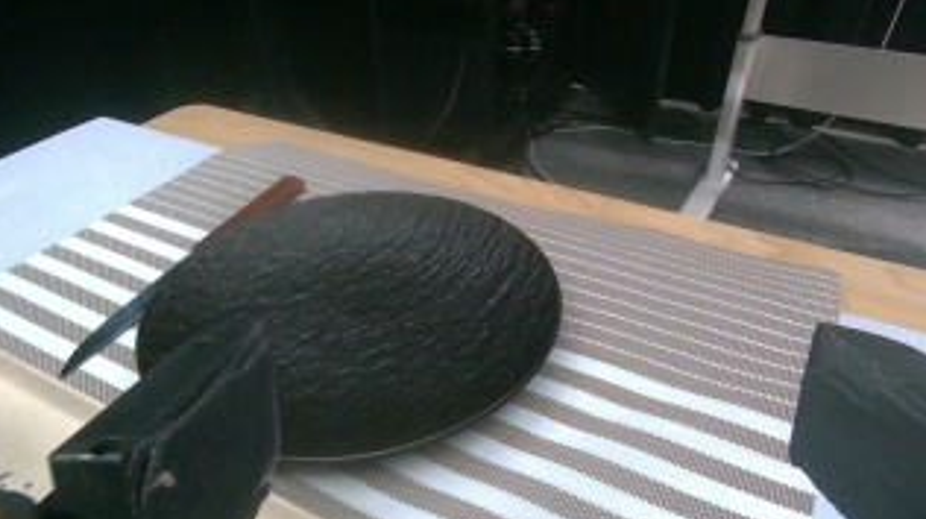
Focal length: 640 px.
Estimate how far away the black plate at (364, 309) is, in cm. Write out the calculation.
Real size ≈ 20.2 cm
Edge pixels: (142, 326), (558, 326)
Apparent size = 558 - 142 = 416 px
Distance from the camera = focal length · real size / apparent size = 640 · 20.2 / 416 = 31.1 cm
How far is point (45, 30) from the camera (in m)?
1.008
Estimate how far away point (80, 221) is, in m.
0.429
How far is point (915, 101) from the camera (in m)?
1.379
